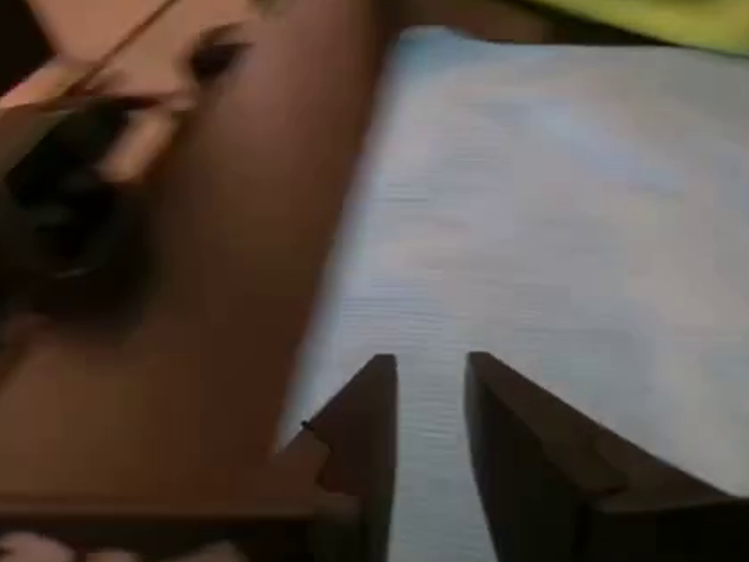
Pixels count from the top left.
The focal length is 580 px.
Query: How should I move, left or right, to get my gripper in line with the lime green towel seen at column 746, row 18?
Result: The lime green towel seen at column 746, row 18? right.
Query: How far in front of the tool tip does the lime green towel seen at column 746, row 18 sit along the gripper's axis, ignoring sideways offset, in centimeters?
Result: Looks like 14.0 cm.
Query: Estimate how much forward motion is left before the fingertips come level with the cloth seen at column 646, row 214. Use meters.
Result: Something like 0.076 m.
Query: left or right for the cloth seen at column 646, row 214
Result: I'd say right.
